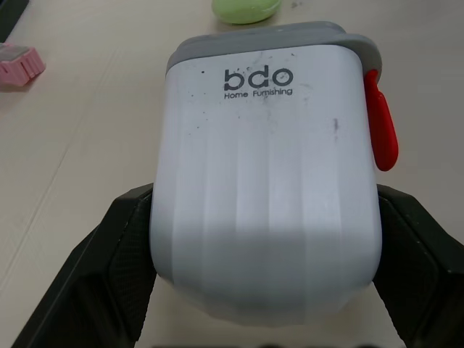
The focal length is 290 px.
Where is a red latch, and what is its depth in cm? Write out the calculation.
Position in the image: (379, 129)
Edges: (372, 69), (389, 169)
Apparent span = sqrt((389 - 372)**2 + (169 - 69)**2) = 101 px
True span ~ 3.3 cm
Distance from the camera = focal length * true span / apparent span = 290 * 3.3 / 101 = 9.5 cm
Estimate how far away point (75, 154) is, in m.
0.182
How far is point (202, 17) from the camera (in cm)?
22.6
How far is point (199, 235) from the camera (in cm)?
6.8
